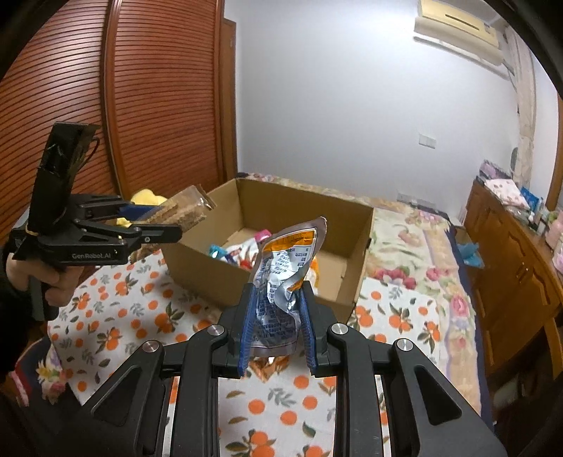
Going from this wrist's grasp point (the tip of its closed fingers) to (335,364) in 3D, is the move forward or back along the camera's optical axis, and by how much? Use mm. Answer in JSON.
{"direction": "back", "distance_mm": 65}

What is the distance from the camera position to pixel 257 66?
1.701 metres

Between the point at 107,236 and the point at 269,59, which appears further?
the point at 269,59

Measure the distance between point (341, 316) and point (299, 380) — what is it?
0.112 metres

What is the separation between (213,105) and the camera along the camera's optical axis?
1.089 meters

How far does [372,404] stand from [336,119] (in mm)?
2074

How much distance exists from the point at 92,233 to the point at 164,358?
0.135m

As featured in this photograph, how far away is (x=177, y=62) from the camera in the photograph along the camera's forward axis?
28.97 inches

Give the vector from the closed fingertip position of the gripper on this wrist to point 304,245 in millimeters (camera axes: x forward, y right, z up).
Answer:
(-9, 15, 30)

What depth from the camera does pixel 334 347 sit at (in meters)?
0.071

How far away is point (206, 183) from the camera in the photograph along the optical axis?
4.111ft

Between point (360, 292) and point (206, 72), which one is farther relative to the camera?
point (206, 72)

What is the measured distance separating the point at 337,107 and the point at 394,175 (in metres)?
0.815

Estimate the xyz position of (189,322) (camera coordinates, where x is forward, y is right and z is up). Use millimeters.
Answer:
(301, -135, -141)

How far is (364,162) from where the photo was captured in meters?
1.836

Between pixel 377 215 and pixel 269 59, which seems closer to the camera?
pixel 377 215

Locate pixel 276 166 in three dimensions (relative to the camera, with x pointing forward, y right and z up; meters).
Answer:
(2.252, 0.008, 0.718)

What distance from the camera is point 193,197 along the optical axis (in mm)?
208

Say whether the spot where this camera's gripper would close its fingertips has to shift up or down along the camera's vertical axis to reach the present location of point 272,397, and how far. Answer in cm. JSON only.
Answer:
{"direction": "down", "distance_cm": 16.7}

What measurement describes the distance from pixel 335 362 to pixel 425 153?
2.104 meters

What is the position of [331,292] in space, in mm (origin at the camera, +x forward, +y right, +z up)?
(358, 97, -104)

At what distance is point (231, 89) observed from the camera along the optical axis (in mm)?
1835

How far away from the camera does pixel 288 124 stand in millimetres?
1946

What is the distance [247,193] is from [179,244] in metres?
0.237

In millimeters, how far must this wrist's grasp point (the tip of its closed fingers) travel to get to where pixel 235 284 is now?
143

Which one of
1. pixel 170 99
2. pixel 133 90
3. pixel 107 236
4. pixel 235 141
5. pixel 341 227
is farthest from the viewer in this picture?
pixel 235 141

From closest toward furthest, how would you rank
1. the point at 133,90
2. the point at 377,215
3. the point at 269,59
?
the point at 133,90
the point at 377,215
the point at 269,59
